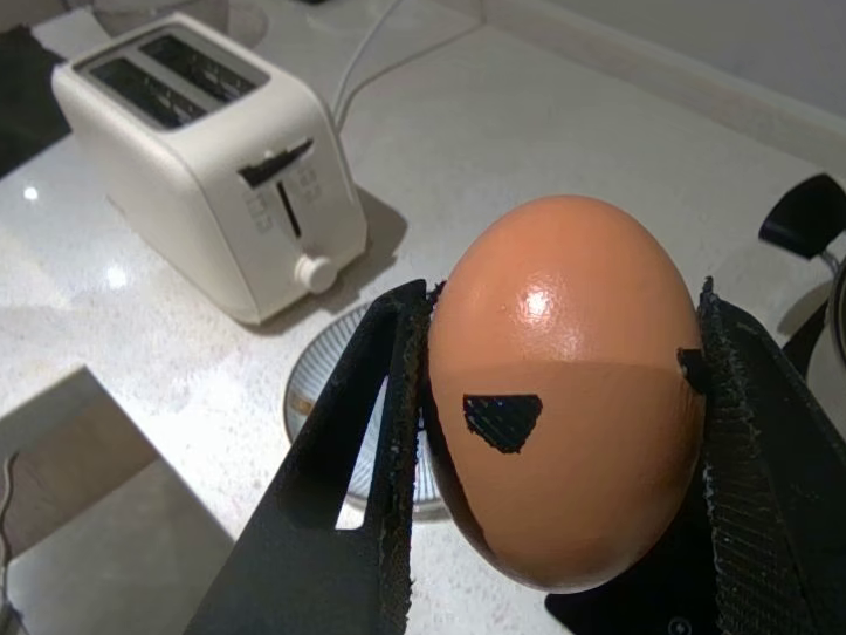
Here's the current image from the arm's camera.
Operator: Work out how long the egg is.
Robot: 2.2 inches.
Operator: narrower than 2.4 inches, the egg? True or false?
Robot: True.
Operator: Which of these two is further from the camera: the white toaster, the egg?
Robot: The white toaster.
